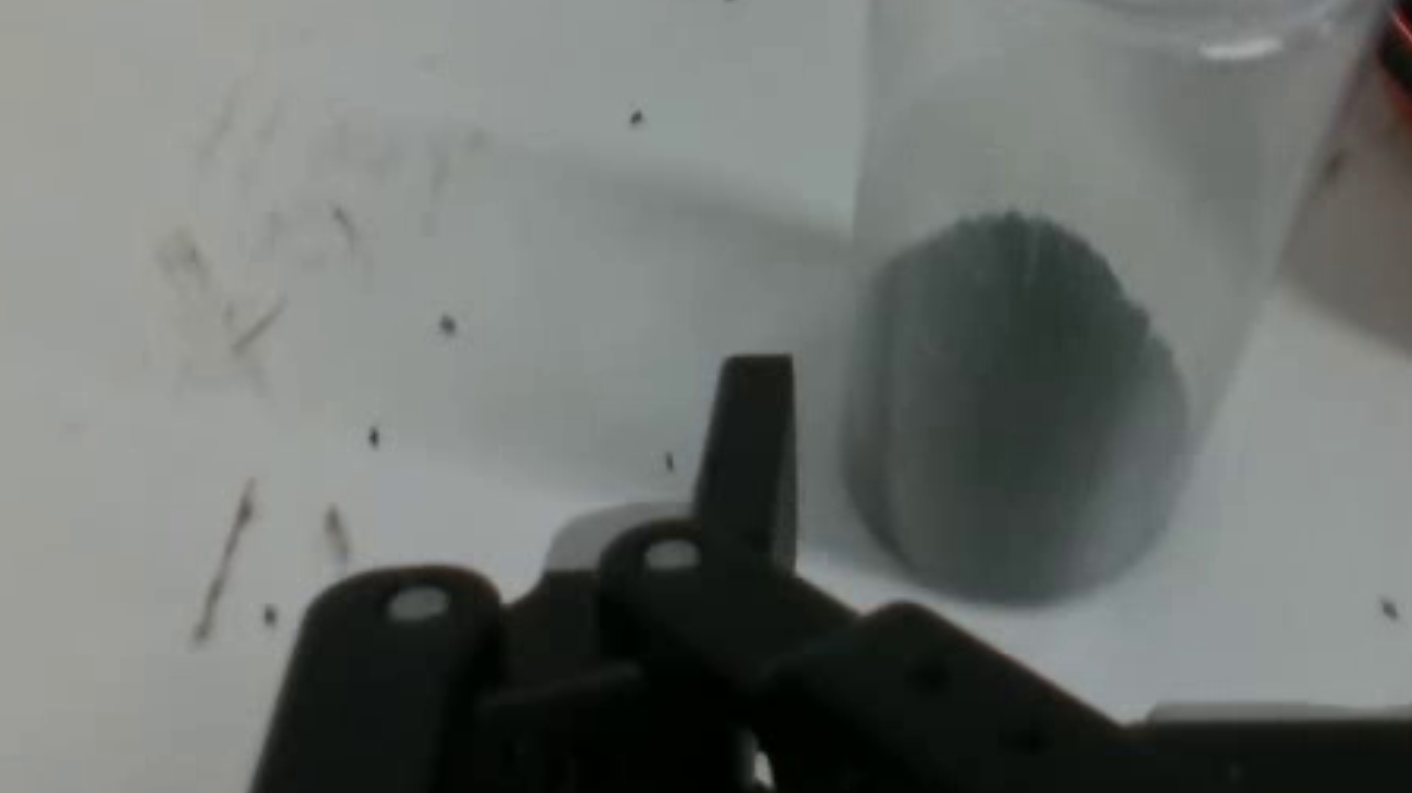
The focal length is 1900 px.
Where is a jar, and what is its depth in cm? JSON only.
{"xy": [1126, 23], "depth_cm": 19.9}
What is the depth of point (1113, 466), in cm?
29.1
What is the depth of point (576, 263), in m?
0.368
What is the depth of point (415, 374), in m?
0.353
